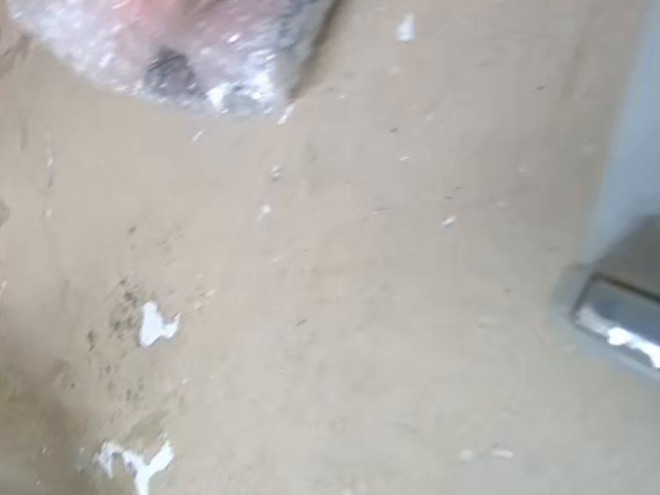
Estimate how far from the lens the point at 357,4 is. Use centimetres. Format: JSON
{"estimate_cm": 24.4}
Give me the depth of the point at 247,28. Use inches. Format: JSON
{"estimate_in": 9.2}
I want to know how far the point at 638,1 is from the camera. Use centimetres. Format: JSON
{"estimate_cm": 18.9}
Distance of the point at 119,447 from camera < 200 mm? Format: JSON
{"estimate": false}
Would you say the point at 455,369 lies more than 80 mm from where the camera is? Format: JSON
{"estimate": true}
